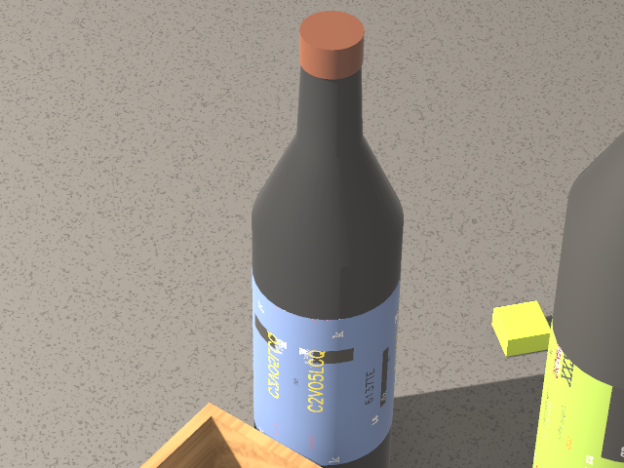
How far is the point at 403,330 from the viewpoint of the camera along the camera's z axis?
1213mm

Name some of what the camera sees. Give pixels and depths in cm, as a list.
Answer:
- block (521, 328): 119.3 cm

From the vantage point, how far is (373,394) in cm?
105.9

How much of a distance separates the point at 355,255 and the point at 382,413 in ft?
0.422

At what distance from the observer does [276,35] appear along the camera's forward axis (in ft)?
4.675

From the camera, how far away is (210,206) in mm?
1293

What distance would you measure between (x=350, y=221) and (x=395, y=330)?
95 mm

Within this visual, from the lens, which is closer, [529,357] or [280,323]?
[280,323]

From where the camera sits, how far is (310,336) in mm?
1017

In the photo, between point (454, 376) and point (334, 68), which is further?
point (454, 376)

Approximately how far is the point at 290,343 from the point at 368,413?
6.9 cm

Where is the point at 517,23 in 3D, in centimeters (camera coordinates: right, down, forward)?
(14.6, -14.9, 143.8)

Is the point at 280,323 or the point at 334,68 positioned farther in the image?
the point at 280,323

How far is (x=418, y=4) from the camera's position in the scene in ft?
4.770

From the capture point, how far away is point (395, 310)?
103.7 cm

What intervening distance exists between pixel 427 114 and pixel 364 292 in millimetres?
381

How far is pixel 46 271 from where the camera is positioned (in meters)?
1.247

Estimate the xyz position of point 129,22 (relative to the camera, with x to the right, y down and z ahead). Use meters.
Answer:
(-0.129, -0.149, 1.434)
